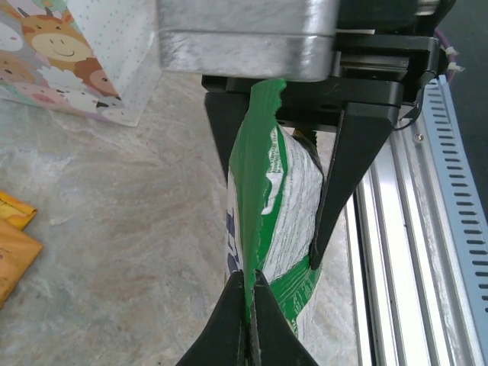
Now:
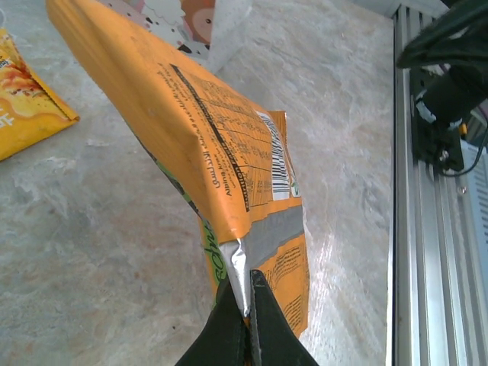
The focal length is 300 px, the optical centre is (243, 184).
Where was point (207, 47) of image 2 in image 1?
[118, 98]
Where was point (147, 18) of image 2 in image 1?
[57, 90]
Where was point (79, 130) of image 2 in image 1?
[41, 214]
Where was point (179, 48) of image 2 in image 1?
[97, 105]
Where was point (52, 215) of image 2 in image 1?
[40, 298]
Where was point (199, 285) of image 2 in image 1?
[172, 320]
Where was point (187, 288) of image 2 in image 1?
[163, 326]
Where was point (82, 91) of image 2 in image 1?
[34, 176]
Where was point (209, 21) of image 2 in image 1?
[105, 79]
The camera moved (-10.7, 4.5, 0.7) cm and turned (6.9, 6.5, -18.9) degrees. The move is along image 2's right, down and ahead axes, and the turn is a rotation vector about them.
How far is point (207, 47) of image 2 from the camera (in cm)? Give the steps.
Match in image 1: (118, 98)
Lens distortion: small
Corrected for the turn = (118, 98) rotated by (-6.9, -6.5, 18.9) degrees = (112, 91)
Shift in x = 112 - 207 = -95 px
Pixels from centre = 112 - 243 = -131 px
Depth = (focal length * move right - pixels from centre * move ahead) / shift = (300 * (-10.7) - (-131) * 0.7) / (-95) = (-3210 - (-91.7)) / (-95) = -3118.3 / (-95) = 32.8 cm
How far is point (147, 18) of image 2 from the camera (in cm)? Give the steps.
Match in image 1: (57, 90)
Lens distortion: small
Corrected for the turn = (57, 90) rotated by (-6.9, -6.5, 18.9) degrees = (54, 61)
Shift in x = 54 - 147 = -93 px
Pixels from centre = 54 - 243 = -189 px
Depth = (focal length * move right - pixels from centre * move ahead) / shift = (300 * (-10.7) - (-189) * 0.7) / (-93) = (-3210 - (-132.3)) / (-93) = -3077.7 / (-93) = 33.1 cm
